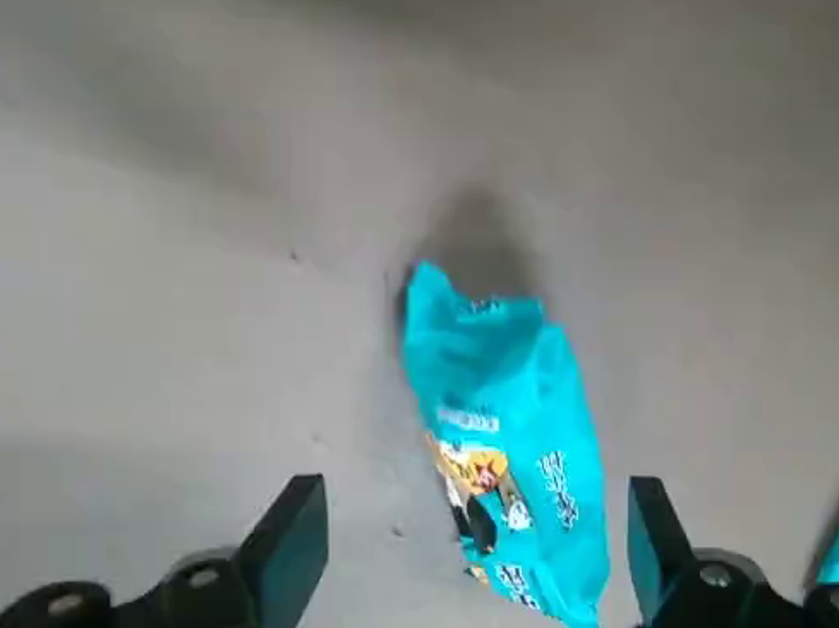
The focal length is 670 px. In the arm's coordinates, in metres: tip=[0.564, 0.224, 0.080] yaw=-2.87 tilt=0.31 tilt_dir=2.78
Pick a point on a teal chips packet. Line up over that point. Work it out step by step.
Teal chips packet: pixel (507, 471)
Going straight down, the gripper lands at: (459, 429)
Offset right in the image ≈ 0.014 m
Offset up in the image ≈ -0.016 m
Image right, in the arm's axes = (cos(yaw), sin(yaw)) = (cos(-2.87), sin(-2.87)) = (-0.963, -0.268)
Image up, in the arm's axes = (-sin(yaw), cos(yaw)) = (0.268, -0.963)
Move = offset right × image right + offset up × image up = 0.014 × (-0.963, -0.268) + (-0.016) × (0.268, -0.963) = (-0.018, 0.012) m
Target = tip + move = (0.564, 0.224) + (-0.018, 0.012) = (0.546, 0.236) m
Length of the move = √((-0.018)² + 0.012²) = 0.022 m
Lined up before moving (within 0.02 m)? 0.022 ≥ 0.02, so no
